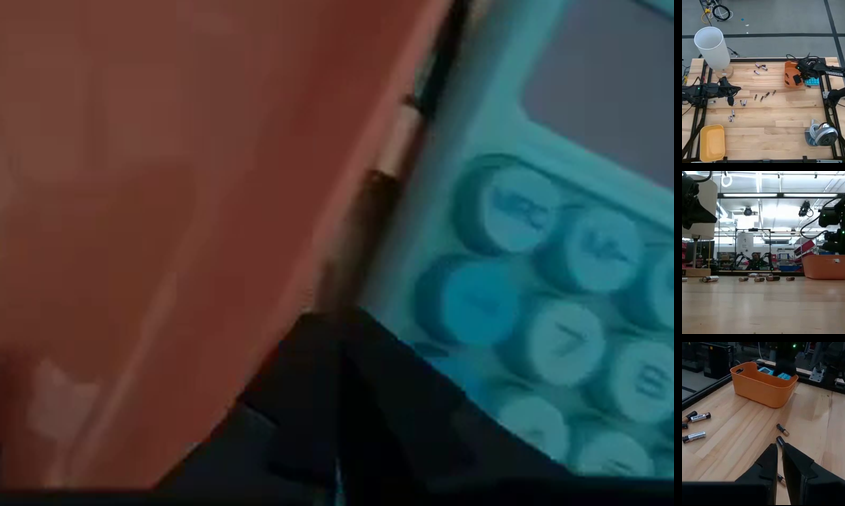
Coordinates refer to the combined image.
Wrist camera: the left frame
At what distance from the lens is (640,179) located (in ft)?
0.481

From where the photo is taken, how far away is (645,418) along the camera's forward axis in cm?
14.4

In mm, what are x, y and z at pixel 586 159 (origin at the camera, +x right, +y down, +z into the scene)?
(49, -19, 144)

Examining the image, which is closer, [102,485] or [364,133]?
[364,133]

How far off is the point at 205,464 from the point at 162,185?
9.0cm

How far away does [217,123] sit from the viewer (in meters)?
0.142

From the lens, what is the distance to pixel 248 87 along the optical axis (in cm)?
14.3

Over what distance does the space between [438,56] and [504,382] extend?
69mm

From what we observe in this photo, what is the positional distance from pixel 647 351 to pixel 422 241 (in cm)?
4.9

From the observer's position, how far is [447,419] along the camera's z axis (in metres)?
0.071

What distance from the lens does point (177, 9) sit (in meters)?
0.139

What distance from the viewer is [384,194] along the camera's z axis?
0.153 metres

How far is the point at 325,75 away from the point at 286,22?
0.64 inches

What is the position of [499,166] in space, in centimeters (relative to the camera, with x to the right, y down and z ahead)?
(3.1, -1.7, 13.8)

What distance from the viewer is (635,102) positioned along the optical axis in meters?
0.145
